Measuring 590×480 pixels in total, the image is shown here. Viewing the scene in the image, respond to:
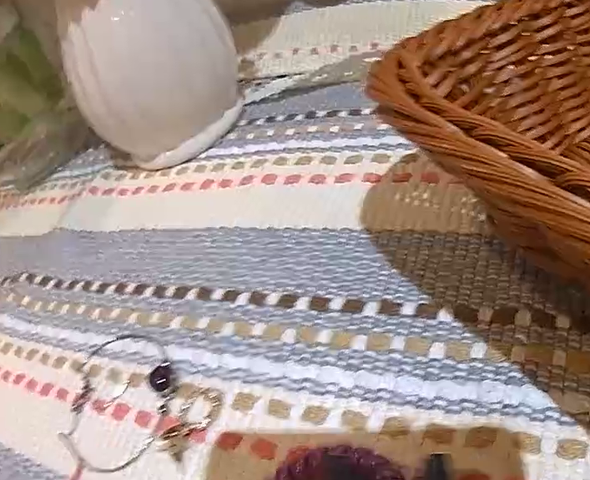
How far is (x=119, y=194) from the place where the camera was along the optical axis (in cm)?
29.1

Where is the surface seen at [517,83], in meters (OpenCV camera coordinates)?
(0.074, -0.057, 0.162)

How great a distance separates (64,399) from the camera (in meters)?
0.191

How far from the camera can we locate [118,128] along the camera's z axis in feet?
0.870

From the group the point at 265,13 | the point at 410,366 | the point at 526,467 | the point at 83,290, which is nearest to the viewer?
the point at 526,467

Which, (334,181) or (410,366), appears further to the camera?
(334,181)

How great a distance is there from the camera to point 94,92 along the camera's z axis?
248mm

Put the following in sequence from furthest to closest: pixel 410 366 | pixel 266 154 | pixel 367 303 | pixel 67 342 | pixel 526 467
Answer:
pixel 266 154
pixel 67 342
pixel 367 303
pixel 410 366
pixel 526 467

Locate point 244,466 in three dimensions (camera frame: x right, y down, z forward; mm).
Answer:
(-17, 67, 143)

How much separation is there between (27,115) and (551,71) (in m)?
0.350

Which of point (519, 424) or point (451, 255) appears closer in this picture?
point (519, 424)

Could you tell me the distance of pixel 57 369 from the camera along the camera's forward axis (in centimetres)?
20.6

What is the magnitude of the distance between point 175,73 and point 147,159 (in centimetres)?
5.9

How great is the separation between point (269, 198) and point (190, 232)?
0.131 feet

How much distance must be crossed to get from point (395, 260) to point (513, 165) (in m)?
0.088

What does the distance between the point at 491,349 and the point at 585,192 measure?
7.0cm

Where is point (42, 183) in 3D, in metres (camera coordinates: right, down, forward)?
(-0.192, -0.050, 0.357)

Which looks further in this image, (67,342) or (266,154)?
(266,154)

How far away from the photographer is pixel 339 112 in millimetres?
270

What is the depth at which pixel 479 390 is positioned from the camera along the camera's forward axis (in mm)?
135

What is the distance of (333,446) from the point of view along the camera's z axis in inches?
5.45

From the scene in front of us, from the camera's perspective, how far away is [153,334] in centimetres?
19.8
